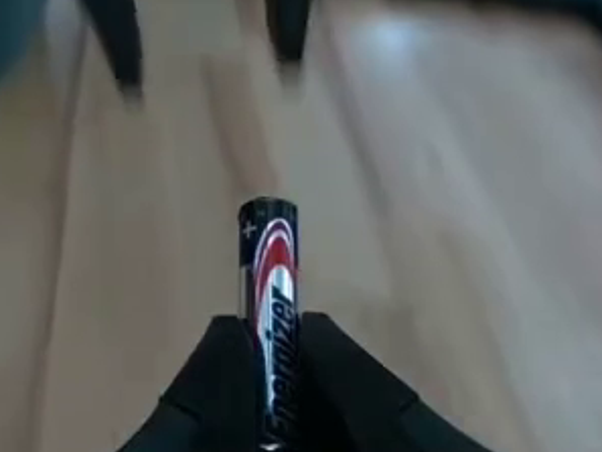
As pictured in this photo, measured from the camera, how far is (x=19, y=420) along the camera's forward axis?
0.608ft

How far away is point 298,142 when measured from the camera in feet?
1.097

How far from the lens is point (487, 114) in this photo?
16.14 inches

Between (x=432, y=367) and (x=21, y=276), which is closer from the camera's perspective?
(x=21, y=276)

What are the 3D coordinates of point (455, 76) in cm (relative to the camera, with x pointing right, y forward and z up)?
(9.4, 43.8, 9.5)

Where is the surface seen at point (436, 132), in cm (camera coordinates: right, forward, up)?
(7.2, 38.0, 5.1)

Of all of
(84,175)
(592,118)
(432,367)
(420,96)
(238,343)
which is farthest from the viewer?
(592,118)

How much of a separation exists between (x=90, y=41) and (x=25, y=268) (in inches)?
6.76

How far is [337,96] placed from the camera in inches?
14.93

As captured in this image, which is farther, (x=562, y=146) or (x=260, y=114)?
(x=562, y=146)

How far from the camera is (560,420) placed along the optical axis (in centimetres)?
25.1

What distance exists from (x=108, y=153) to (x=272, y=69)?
0.130 meters

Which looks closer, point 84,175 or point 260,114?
point 84,175

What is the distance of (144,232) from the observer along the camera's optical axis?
0.257m

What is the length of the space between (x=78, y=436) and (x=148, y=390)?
2.8 cm

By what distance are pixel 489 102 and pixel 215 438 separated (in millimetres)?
390

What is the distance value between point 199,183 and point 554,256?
166mm

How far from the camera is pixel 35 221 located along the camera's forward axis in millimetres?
244

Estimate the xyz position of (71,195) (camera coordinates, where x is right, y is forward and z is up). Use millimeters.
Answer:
(-94, 261, 13)

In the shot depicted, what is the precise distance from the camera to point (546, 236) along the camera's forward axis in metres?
0.334

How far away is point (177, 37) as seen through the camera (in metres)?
0.380

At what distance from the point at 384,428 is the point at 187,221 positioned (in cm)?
20.8

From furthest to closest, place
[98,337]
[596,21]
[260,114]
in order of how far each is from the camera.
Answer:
[596,21], [260,114], [98,337]
